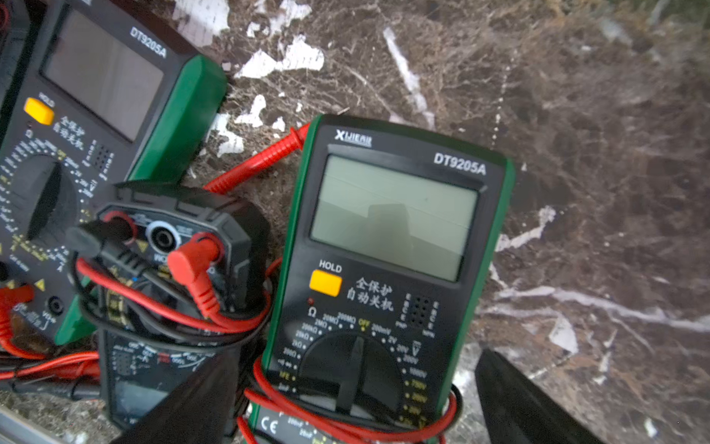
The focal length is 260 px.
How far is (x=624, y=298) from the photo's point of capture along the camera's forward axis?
119 millimetres

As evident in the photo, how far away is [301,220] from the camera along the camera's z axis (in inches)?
3.84

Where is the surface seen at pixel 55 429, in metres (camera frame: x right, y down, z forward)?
(-0.203, 0.131, 0.174)

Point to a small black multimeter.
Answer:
(178,245)

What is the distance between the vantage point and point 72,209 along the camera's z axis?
127 millimetres

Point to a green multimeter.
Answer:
[391, 237]

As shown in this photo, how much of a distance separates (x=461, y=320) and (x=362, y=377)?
0.136ft

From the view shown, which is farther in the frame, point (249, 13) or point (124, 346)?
point (249, 13)

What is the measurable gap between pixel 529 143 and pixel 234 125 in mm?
151

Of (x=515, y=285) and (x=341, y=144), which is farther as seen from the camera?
(x=515, y=285)

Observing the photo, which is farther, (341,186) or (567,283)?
(567,283)

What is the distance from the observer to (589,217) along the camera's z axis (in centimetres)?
11.9

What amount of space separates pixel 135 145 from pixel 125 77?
30 millimetres

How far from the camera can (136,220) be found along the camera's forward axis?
3.76 inches

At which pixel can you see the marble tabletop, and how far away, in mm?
[586,189], 118 mm

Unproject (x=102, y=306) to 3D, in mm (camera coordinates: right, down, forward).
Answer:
(-99, 31, 100)

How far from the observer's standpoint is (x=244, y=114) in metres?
0.140

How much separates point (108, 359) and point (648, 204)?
248mm

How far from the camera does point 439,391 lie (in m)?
0.095

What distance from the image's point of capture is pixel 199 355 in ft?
0.347
